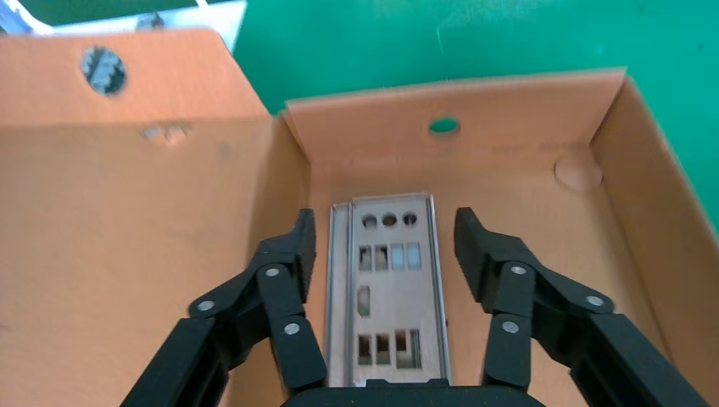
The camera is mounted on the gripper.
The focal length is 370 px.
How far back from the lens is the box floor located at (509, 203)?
0.21 meters

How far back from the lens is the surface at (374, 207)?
0.22 meters

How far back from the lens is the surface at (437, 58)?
0.28 meters

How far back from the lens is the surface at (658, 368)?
0.08 meters

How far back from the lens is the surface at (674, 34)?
0.25 meters

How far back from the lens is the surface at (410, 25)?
0.30 meters

